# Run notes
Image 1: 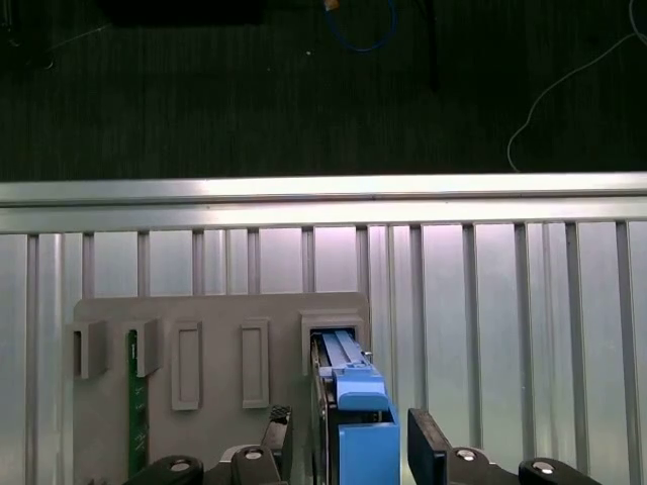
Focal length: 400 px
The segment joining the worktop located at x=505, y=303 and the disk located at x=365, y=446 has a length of 8.1 inches.
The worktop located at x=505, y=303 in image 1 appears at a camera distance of 11.6 inches.
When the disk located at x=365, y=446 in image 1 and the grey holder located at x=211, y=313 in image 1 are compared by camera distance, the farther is the grey holder.
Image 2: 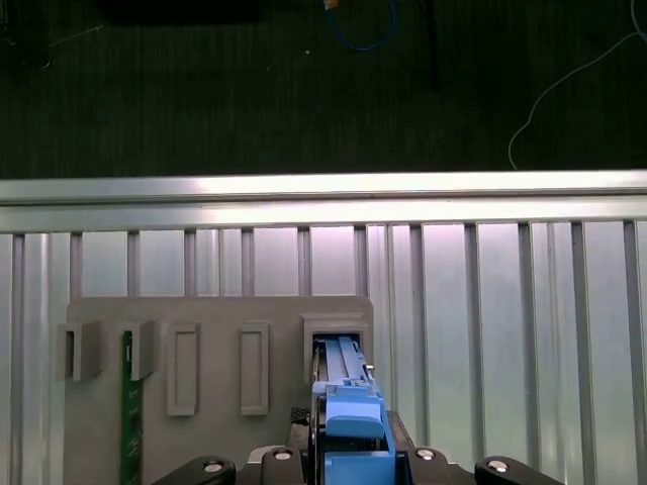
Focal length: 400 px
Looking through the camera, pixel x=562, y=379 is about 11.2 inches away.
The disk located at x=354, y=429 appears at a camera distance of 4.4 inches.
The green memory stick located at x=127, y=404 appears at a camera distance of 9.8 inches.
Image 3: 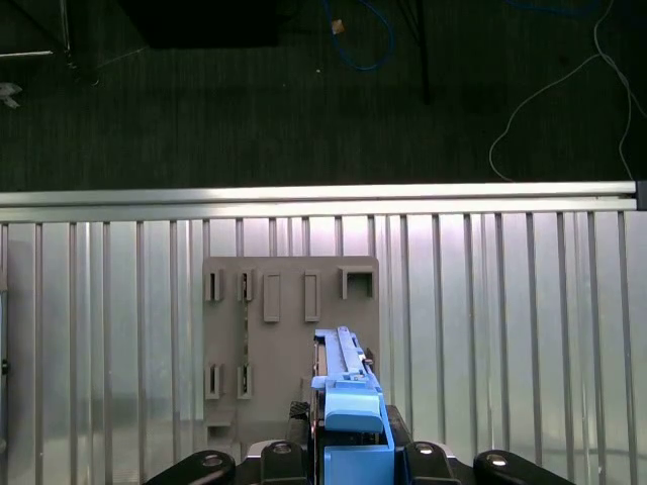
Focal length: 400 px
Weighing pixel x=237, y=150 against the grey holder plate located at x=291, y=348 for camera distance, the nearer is the grey holder plate located at x=291, y=348.
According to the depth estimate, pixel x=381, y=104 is 51.2 inches from the camera.
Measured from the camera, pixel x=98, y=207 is 18.5 inches away.
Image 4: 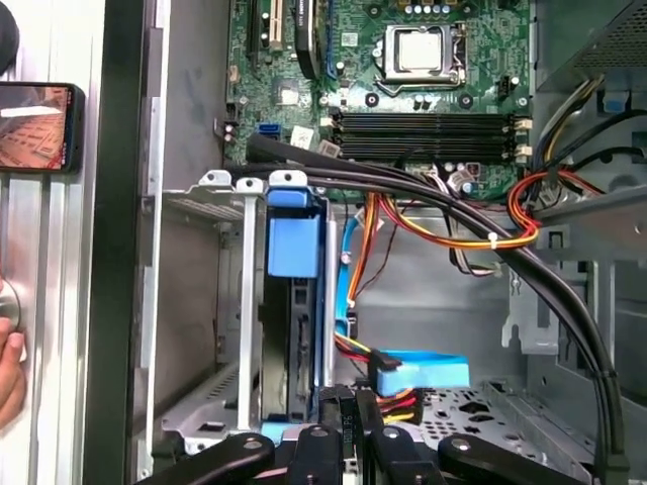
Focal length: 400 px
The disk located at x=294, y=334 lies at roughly 7.3 inches from the camera.
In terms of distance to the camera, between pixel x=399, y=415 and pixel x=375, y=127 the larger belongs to pixel x=375, y=127.
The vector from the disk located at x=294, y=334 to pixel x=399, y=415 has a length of 2.3 inches.
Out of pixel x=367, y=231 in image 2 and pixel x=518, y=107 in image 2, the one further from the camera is pixel x=518, y=107 in image 2.
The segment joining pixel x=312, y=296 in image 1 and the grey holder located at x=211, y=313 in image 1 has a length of 2.8 inches.
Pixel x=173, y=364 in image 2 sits 10.2 inches from the camera.
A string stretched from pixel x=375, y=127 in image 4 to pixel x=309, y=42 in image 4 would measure 3.3 inches.
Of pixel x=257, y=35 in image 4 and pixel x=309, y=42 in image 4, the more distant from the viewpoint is pixel x=257, y=35 in image 4.
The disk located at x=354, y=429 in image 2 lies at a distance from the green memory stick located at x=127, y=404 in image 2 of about 7.6 inches.
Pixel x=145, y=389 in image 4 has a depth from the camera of 6.8 inches.
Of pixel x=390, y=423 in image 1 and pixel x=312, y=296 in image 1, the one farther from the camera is pixel x=312, y=296 in image 1.
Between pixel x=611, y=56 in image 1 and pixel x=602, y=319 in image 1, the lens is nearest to pixel x=602, y=319 in image 1.
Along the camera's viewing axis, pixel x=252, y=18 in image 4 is 12.8 inches out.
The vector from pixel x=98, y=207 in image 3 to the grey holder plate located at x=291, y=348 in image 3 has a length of 11.1 inches.
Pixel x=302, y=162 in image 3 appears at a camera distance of 50.4 inches.
